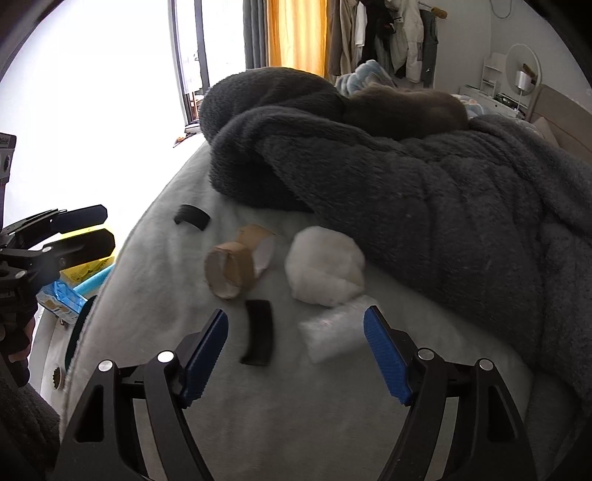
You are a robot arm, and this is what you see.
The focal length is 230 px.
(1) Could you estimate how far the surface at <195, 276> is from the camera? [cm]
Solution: 20.7
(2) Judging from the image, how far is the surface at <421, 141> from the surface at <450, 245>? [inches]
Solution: 6.2
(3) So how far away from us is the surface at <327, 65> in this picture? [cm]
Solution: 131.0
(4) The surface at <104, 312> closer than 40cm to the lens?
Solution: Yes.
